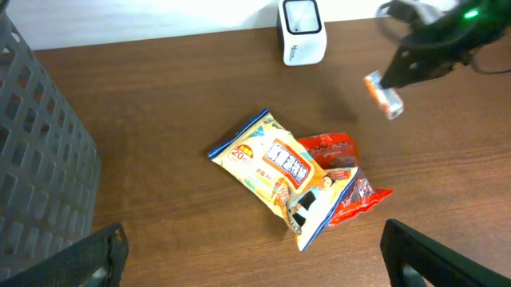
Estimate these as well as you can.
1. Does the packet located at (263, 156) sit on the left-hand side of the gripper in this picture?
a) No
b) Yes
a
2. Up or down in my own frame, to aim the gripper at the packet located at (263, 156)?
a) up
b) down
b
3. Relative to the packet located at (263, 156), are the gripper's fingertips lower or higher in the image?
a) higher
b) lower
b
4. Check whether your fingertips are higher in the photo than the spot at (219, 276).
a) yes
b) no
a
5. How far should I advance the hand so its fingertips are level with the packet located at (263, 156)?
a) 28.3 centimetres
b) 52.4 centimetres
a
